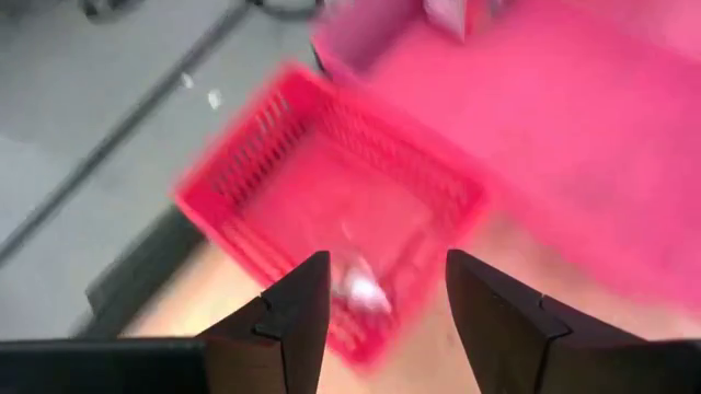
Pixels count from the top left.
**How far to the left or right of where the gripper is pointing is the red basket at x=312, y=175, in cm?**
4.0cm left

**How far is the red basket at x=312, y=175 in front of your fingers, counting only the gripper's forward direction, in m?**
0.151m

